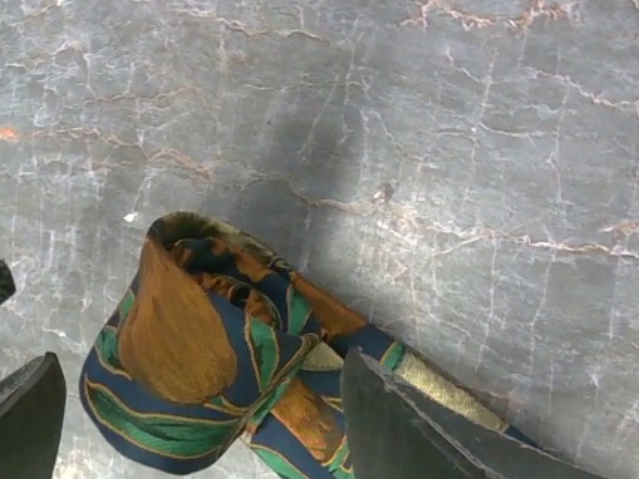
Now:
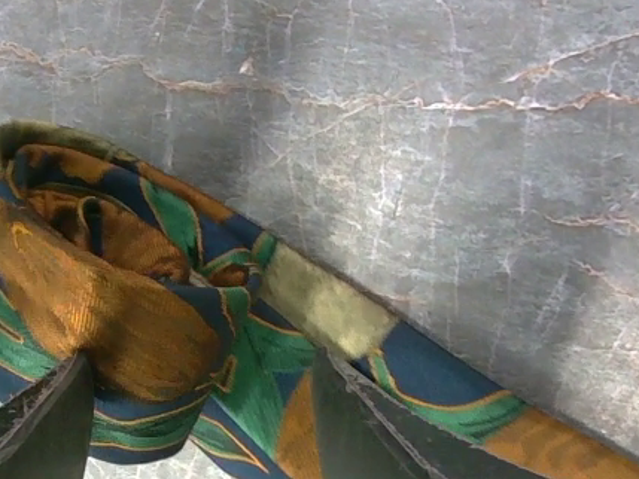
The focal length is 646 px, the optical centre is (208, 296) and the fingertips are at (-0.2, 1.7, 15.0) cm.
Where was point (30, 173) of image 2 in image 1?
[212, 261]
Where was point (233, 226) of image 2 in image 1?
[372, 335]
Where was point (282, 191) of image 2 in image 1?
[403, 297]
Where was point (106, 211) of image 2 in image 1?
[251, 298]
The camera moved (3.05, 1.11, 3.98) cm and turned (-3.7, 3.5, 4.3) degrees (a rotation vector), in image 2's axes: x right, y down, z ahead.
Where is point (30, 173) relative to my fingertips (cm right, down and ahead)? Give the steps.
Match in image 1: (212, 261)
Lens distortion: small
Corrected for the turn = (212, 261) rotated by (3.7, -3.5, -4.3) degrees = (168, 220)
Disparity in x = 168 - 30 = 138 px
Pixels from centre = 168 - 208 = -40 px
Depth = (focal length * move right - pixels from centre * move ahead) / disparity = (646 * 3.05 - (-40) * 3.98) / 138 = (1970.3 - (-159.2)) / 138 = 2129.5 / 138 = 15.4 cm
Right of the camera = (x - centre x) * depth / focal length = (30 - 208) * 15.4 / 646 = -4.2 cm
Down from the camera = (y - centre y) * depth / focal length = (173 - 296) * 15.4 / 646 = -2.9 cm
Offset = (right, down, depth) - fingertips = (-4.2, -2.9, 15.4) - (-0.2, 1.7, 15.0) = (-4.0, -4.6, 0.4) cm
Would the fingertips close on that exact spot? no
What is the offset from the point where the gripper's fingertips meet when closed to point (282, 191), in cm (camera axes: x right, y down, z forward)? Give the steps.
Match in image 1: (403, 297)
Lens distortion: small
Corrected for the turn = (403, 297) rotated by (3.7, -3.5, -4.3) degrees = (359, 243)
Disparity in x = 359 - 282 = 77 px
Pixels from centre = 359 - 208 = 151 px
Depth = (focal length * move right - pixels from centre * move ahead) / disparity = (646 * 3.05 - 151 * 3.98) / 77 = (1970.3 - 600.98) / 77 = 1369.32 / 77 = 17.8 cm
Right of the camera = (x - centre x) * depth / focal length = (282 - 208) * 17.8 / 646 = 2.0 cm
Down from the camera = (y - centre y) * depth / focal length = (191 - 296) * 17.8 / 646 = -2.9 cm
Offset = (right, down, depth) - fingertips = (2.0, -2.9, 17.8) - (-0.2, 1.7, 15.0) = (2.2, -4.6, 2.8) cm
Would the fingertips close on that exact spot? no
